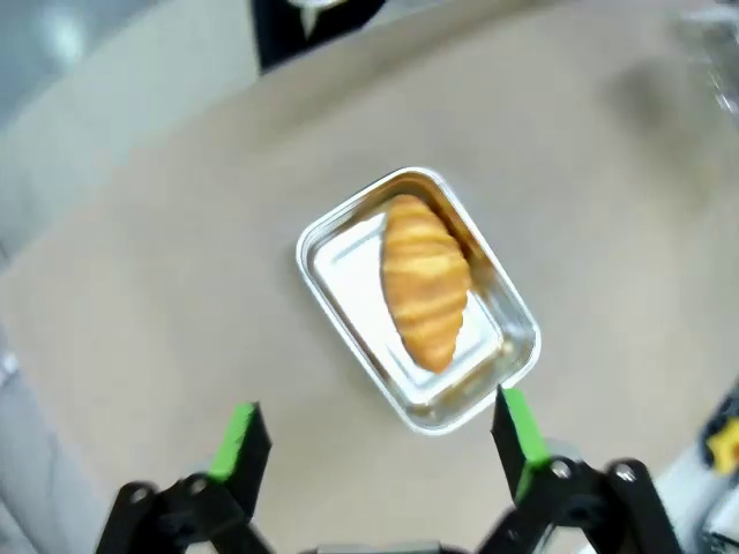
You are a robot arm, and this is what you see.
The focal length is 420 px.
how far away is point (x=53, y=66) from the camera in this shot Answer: 1153 mm.
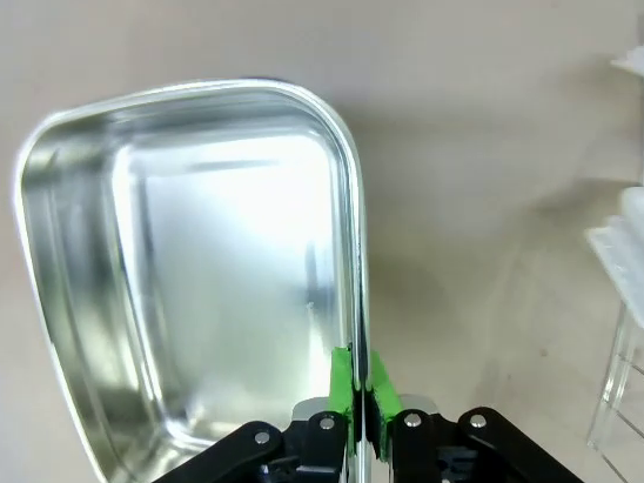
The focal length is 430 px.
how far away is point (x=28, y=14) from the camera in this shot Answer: 228 mm.
